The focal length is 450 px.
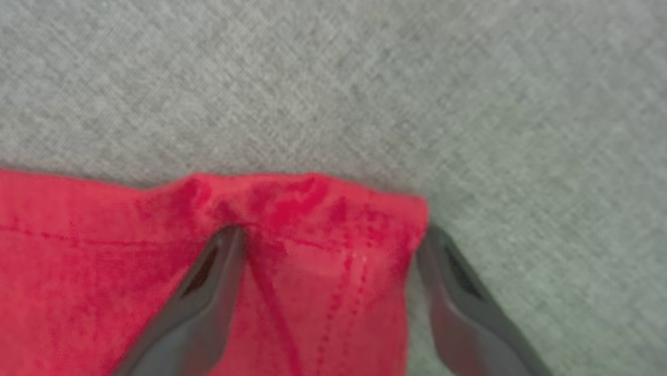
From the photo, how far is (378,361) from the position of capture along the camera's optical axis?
0.098 meters

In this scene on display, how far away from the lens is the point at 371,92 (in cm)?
8.8

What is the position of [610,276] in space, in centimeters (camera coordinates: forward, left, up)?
(10.0, -6.4, -2.0)

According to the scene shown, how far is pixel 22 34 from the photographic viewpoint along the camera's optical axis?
0.263 feet

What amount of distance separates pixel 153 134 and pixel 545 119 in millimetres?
79

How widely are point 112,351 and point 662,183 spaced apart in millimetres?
128

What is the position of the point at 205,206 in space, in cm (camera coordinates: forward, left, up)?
(8.6, 2.5, -0.4)

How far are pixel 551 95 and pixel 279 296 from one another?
2.80 inches

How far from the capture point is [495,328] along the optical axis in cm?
7.6

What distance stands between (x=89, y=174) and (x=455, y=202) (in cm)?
7.4

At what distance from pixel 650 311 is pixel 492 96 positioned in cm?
6.6

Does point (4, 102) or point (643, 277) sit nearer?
point (4, 102)

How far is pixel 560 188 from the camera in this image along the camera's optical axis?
96 millimetres

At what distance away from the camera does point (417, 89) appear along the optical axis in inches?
3.51

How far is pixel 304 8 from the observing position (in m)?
0.085

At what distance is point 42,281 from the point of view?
90mm

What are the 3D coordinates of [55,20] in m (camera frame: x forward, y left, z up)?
(0.080, 0.051, 0.031)

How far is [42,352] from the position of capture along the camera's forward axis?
0.092 m
